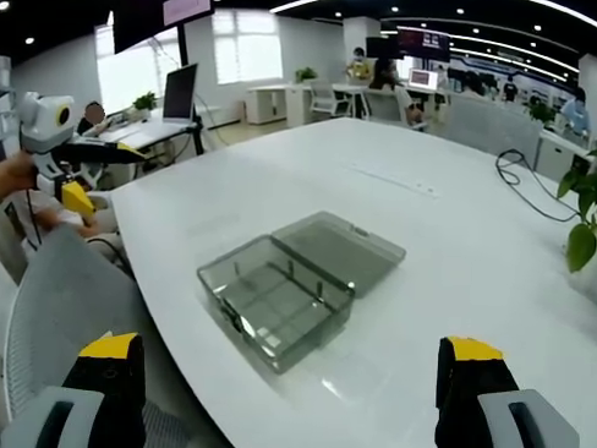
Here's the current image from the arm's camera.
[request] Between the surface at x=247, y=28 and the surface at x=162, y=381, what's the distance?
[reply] 5885 mm
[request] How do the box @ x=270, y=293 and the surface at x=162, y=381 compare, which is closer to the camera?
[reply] the surface at x=162, y=381
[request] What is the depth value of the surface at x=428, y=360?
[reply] 229 mm
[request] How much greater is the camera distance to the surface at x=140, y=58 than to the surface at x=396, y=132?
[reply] 2201 mm
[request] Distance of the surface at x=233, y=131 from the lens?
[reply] 4390 mm
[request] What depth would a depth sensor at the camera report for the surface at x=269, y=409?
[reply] 201 mm
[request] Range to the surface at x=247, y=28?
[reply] 4195 mm
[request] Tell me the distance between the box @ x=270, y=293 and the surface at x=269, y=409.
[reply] 157 mm
